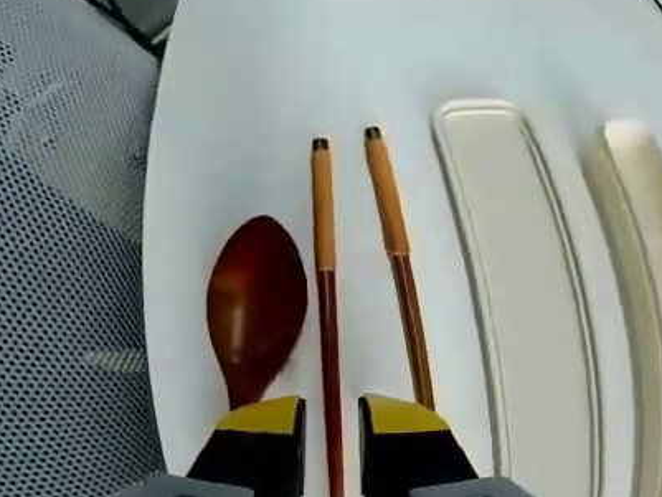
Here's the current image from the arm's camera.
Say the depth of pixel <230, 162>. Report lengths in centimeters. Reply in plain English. I'd estimate 16.2 cm.
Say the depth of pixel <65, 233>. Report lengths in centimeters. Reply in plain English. I'd estimate 12.9 cm.
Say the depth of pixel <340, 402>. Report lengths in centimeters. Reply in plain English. I'd estimate 12.7 cm.
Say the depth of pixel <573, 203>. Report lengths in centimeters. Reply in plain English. I'd estimate 14.4 cm.
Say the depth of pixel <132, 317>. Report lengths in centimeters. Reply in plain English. I'd estimate 15.7 cm.
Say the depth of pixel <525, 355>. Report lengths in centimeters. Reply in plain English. I'd estimate 12.5 cm.
